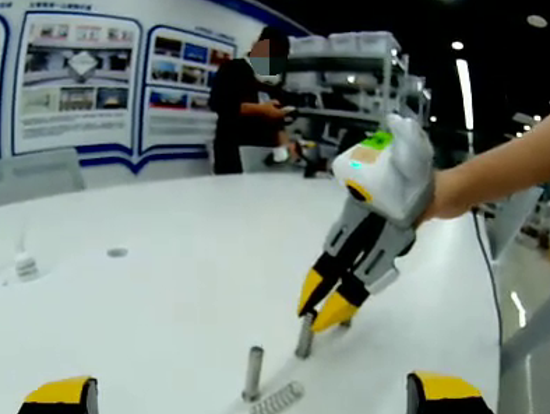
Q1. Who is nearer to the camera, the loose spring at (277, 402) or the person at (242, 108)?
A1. the loose spring

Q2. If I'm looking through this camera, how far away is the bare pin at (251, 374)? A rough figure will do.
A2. 21 cm

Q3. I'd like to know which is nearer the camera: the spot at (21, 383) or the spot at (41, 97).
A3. the spot at (21, 383)

